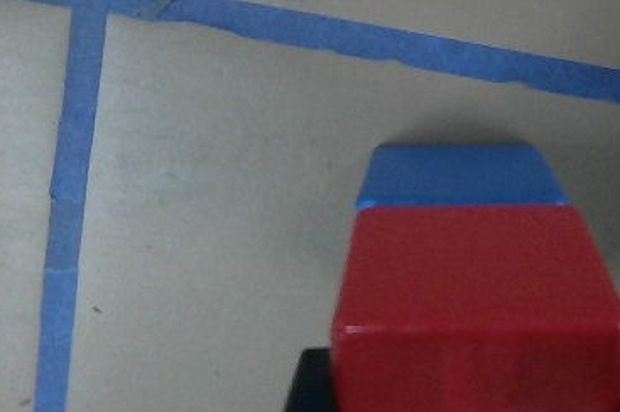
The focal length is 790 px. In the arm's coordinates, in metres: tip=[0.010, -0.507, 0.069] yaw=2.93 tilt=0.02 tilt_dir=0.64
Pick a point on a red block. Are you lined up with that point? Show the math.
Red block: pixel (484, 346)
Spot straight below the gripper: (471, 389)
Offset right in the picture ≈ 0.001 m
Offset up in the picture ≈ 0.019 m
Picture right, in the arm's axes = (cos(yaw), sin(yaw)) = (cos(2.93), sin(2.93)) = (-0.978, 0.210)
Picture up, in the arm's axes = (-sin(yaw), cos(yaw)) = (-0.210, -0.978)
Move = offset right × picture right + offset up × picture up = 0.001 × (-0.978, 0.210) + 0.019 × (-0.210, -0.978) = (-0.005, -0.018) m
Goal = tip + move = (0.010, -0.507) + (-0.005, -0.018) = (0.005, -0.525) m
Distance to move = √((-0.005)² + (-0.018)²) = 0.019 m
Lined up (within 0.02 m)? 0.019 < 0.02, so yes
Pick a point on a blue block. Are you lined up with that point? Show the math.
Blue block: pixel (407, 174)
Spot straight below the gripper: (471, 389)
Offset right in the picture ≈ -0.014 m
Offset up in the picture ≈ 0.035 m
Picture right, in the arm's axes = (cos(yaw), sin(yaw)) = (cos(2.93), sin(2.93)) = (-0.978, 0.210)
Picture up, in the arm's axes = (-sin(yaw), cos(yaw)) = (-0.210, -0.978)
Move = offset right × picture right + offset up × picture up = -0.014 × (-0.978, 0.210) + 0.035 × (-0.210, -0.978) = (0.006, -0.037) m
Goal = tip + move = (0.010, -0.507) + (0.006, -0.037) = (0.016, -0.544) m
Distance to move = √(0.006² + (-0.037)²) = 0.037 m
Lined up (within 0.02 m)? 0.037 ≥ 0.02, so no
